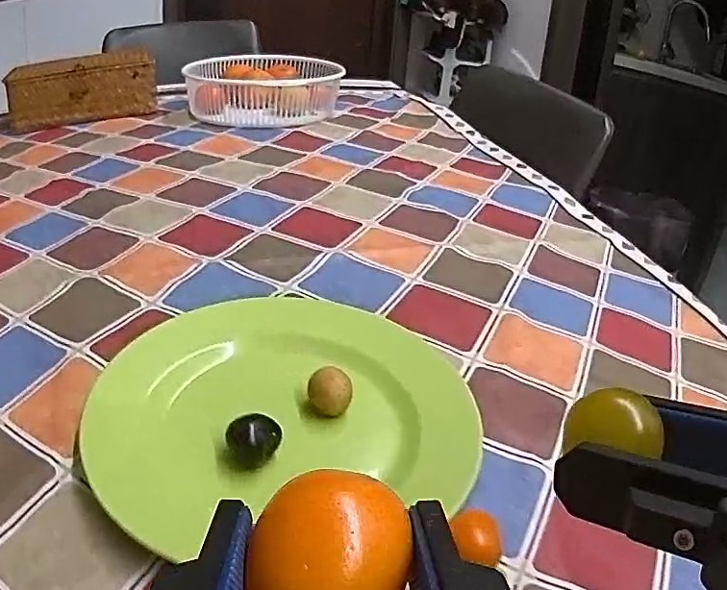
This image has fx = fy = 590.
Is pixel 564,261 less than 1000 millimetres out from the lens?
yep
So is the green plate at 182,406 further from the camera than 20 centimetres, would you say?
yep
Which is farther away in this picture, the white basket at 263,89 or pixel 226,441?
white basket at 263,89
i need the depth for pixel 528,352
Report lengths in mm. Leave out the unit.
416
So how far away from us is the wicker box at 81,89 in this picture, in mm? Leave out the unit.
837
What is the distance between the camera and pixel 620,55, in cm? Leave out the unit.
202.3
